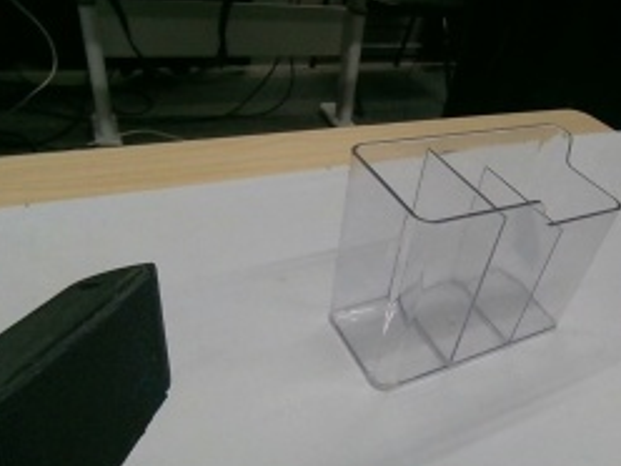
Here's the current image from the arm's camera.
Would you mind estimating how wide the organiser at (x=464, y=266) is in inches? about 5.4 inches
